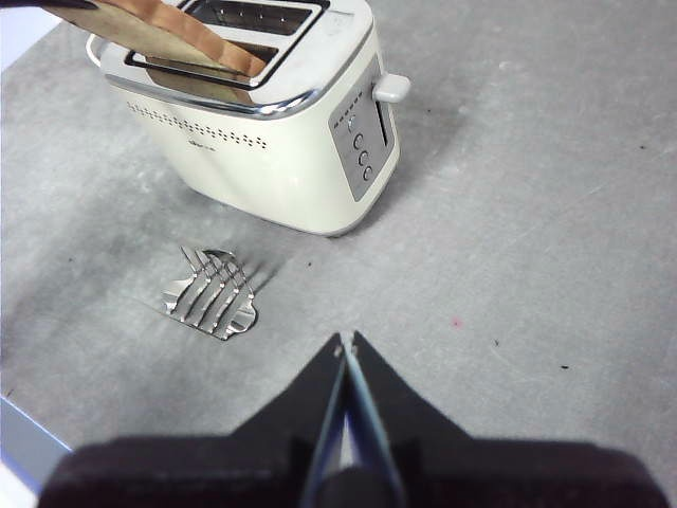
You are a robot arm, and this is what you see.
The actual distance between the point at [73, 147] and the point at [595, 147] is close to 66.5cm.
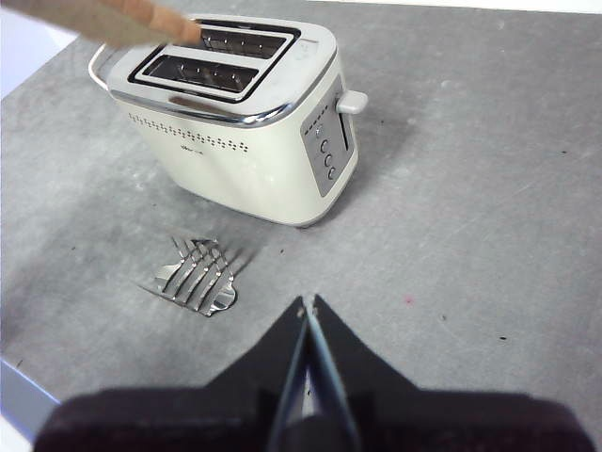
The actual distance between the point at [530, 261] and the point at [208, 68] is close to 37.9cm.
